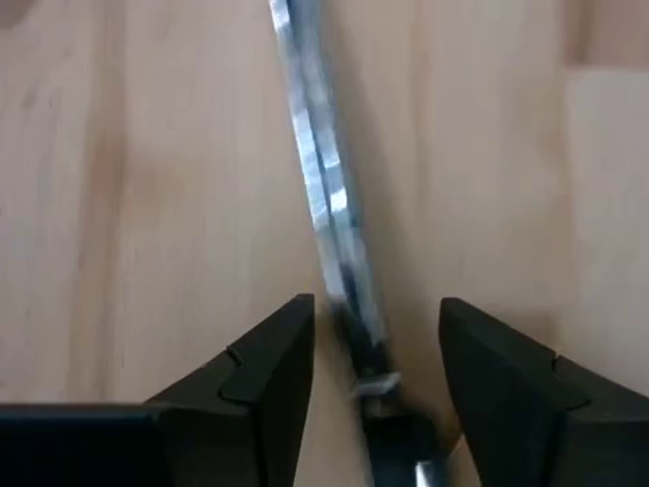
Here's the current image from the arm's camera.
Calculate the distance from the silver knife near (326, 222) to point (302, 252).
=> 1.0 cm
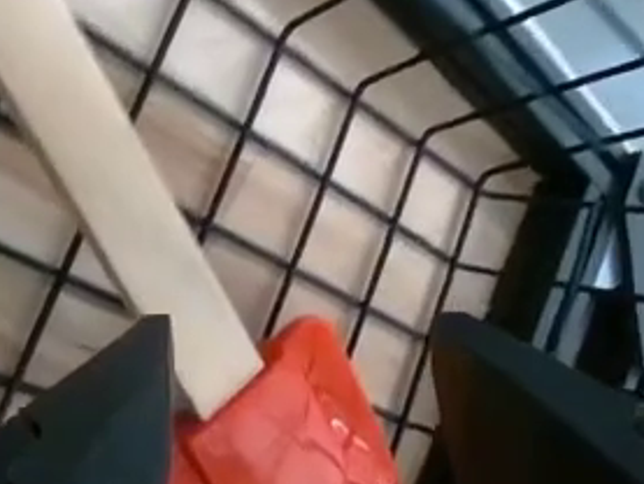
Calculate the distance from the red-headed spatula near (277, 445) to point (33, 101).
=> 9.5 cm
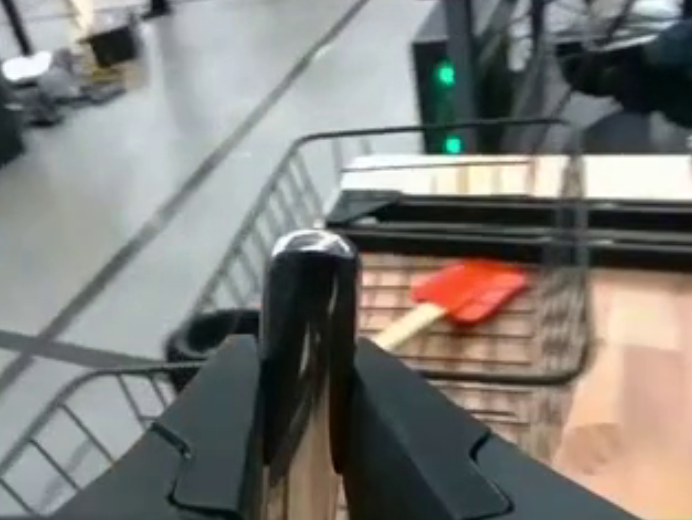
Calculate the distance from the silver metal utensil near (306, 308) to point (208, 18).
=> 459.1 cm
